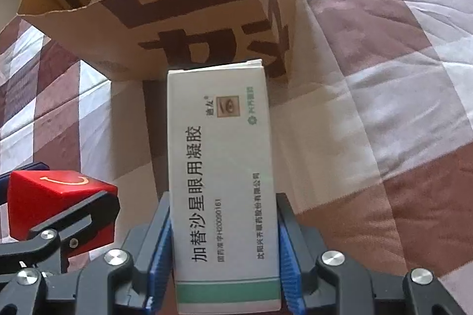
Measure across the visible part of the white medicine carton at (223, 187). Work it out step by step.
Real size ≈ 3.6 cm
Edges: (170, 191), (273, 185)
Size in the image = √((273 - 170)² + (191 - 185)²) = 103 px
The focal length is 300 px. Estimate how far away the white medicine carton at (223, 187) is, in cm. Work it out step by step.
Distance = focal length · real size / size in the image = 300 · 3.6 / 103 = 10.5 cm
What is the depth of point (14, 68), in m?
0.494
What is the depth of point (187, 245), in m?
0.097
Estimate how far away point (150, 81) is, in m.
0.351
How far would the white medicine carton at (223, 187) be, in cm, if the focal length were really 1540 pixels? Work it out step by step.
Distance = focal length · real size / size in the image = 1540 · 3.6 / 103 = 53.8 cm
